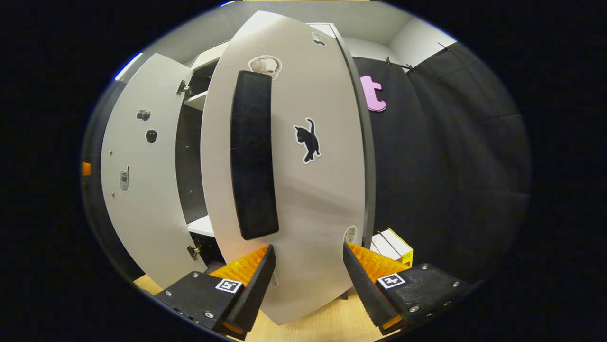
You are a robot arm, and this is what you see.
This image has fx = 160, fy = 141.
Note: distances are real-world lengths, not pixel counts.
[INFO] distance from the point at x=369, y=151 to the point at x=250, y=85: 238 mm
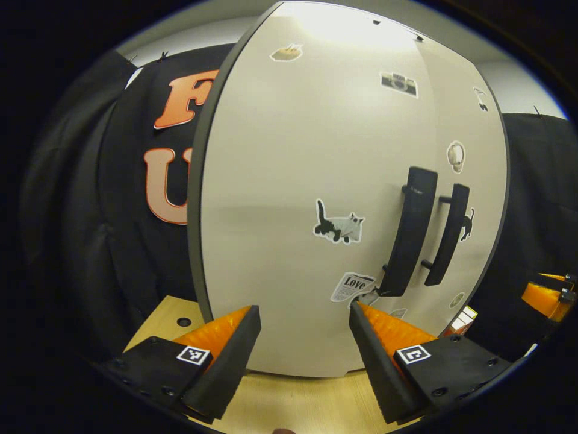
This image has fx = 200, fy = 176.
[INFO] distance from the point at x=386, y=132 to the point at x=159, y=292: 1081 mm
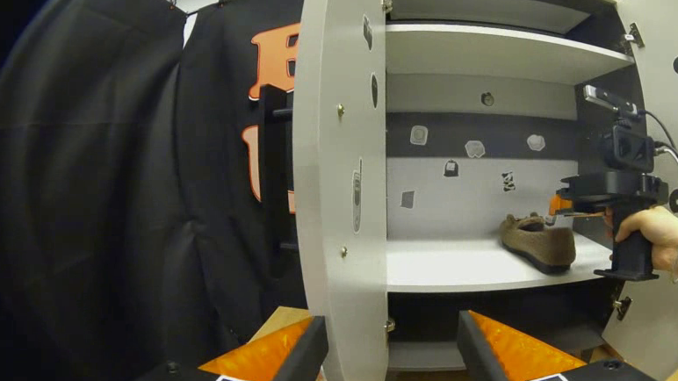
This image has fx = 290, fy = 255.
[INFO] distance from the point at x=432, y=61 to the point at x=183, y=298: 1083 mm
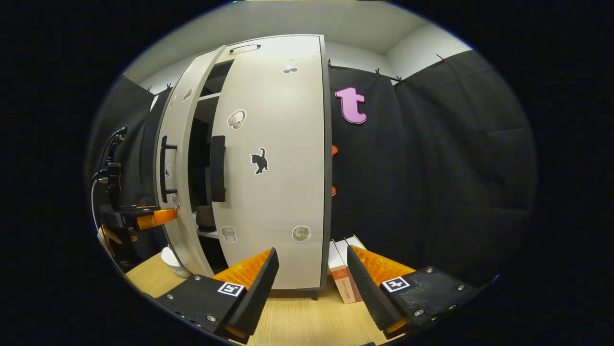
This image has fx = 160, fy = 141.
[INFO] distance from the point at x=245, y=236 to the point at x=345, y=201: 563 mm
